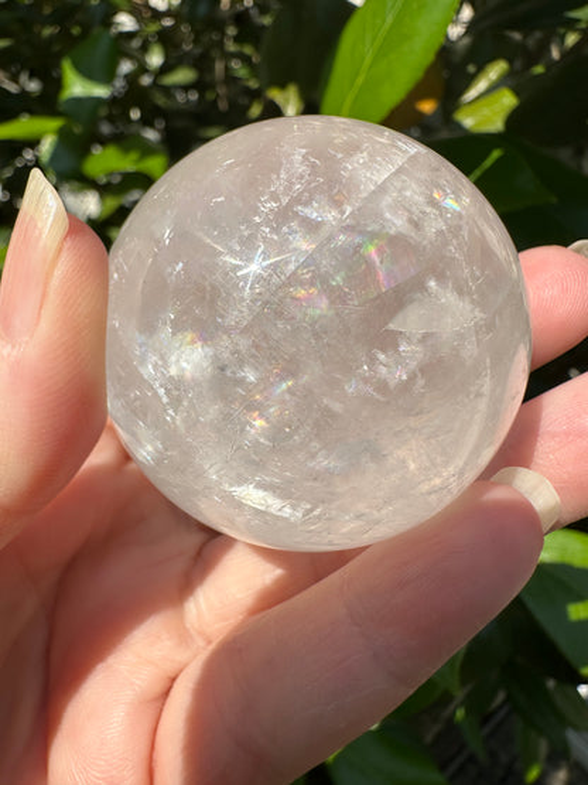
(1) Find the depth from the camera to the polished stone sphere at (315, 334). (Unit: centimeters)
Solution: 14.0 centimeters.
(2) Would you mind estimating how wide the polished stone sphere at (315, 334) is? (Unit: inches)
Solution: 2.1 inches.
